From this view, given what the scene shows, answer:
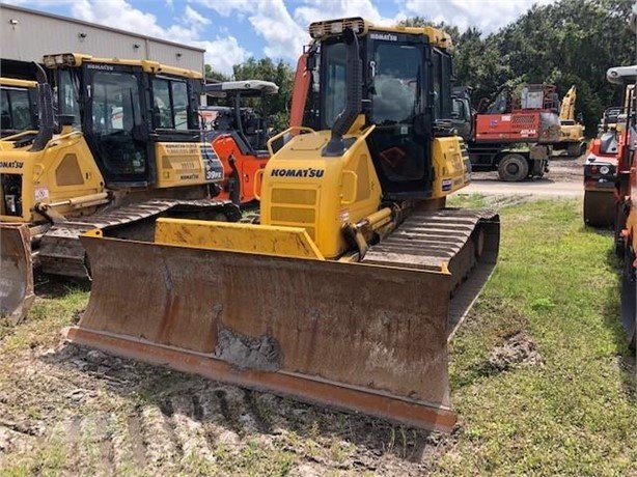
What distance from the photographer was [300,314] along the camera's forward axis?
420cm

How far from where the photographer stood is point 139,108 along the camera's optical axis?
308 inches

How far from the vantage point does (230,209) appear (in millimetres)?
8664

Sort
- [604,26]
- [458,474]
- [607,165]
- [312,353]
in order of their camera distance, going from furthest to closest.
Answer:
1. [604,26]
2. [607,165]
3. [312,353]
4. [458,474]

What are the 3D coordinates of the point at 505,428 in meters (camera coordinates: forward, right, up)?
(3.49, 1.08, -1.10)

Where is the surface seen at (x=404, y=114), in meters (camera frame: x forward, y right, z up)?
(5.45, 0.77, 1.11)

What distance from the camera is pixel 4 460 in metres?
3.32

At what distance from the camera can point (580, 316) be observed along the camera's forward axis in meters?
5.26

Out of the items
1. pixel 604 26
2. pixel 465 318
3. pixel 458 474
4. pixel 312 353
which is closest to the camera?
pixel 458 474

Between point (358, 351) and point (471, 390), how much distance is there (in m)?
0.79

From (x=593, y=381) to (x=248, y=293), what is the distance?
243cm

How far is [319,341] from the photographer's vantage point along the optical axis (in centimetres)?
410

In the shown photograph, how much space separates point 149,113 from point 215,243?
12.6ft

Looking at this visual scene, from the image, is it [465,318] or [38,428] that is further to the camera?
[465,318]

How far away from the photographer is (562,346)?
4.63m

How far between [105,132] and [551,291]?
18.1 ft

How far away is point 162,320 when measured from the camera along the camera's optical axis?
4691mm

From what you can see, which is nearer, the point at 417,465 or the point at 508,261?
the point at 417,465

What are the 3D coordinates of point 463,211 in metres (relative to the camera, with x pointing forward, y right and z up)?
(6.05, 1.44, 0.27)

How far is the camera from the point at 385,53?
17.3 ft

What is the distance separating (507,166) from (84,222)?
1439 centimetres

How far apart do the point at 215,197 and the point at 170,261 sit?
5.55 meters
